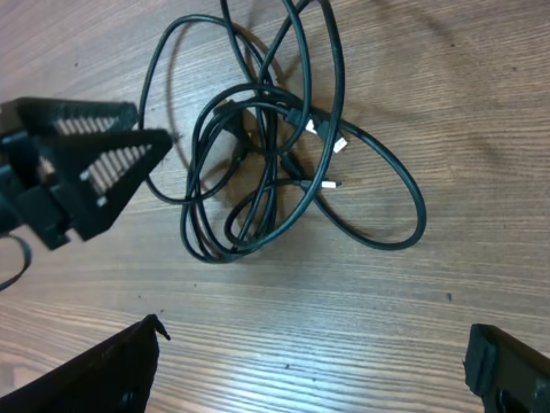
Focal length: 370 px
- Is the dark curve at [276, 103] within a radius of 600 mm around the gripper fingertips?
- Yes
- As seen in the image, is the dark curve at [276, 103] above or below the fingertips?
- Above
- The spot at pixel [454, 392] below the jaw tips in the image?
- Yes
